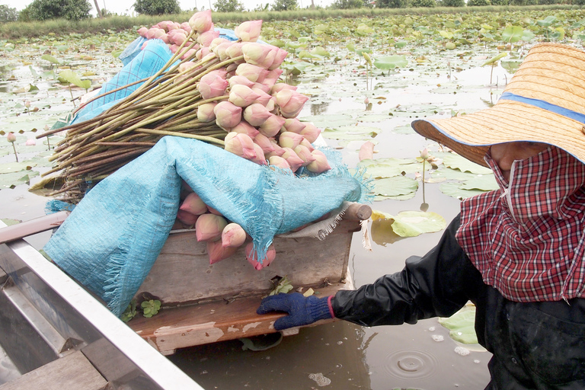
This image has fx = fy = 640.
Check whether the distance from the camera to the blue woven sack at (154, 205) exceeds 220 cm.

No

How far away from the viewer does the pink lotus bloom at (260, 54) sit in centimeters? Roughly is fine. Digits only.

169

Camera distance of the wooden plank at (238, 274) in centimeters? Roughly is fine. Digits only.

169

